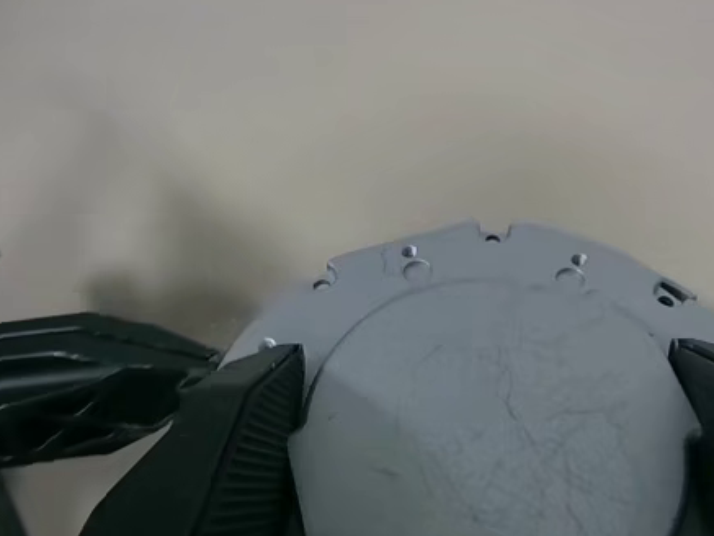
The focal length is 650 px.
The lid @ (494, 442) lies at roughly 8.5 cm from the camera.
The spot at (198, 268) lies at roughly 18.9 cm from the camera.
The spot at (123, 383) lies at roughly 12.5 cm from the camera.
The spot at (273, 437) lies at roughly 8.2 cm from the camera.
